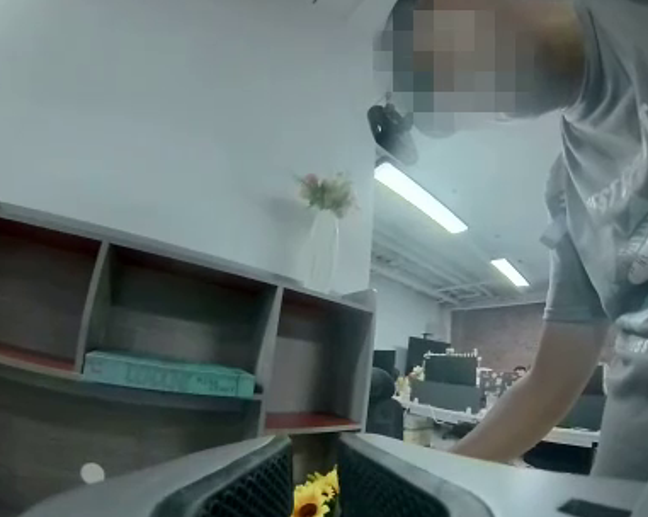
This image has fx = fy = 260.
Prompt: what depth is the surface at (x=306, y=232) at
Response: 26.2 inches

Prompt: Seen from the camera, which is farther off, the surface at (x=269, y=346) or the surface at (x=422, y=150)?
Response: the surface at (x=422, y=150)

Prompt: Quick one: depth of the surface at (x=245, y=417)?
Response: 16.9 inches

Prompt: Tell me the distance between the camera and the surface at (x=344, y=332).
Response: 24.1 inches

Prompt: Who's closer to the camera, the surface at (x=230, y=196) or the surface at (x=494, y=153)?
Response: the surface at (x=230, y=196)

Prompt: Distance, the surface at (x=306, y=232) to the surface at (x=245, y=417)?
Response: 18.0 inches

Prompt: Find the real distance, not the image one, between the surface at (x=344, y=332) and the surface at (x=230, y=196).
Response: 16.6 inches

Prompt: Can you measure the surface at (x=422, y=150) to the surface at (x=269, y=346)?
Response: 62.5 inches

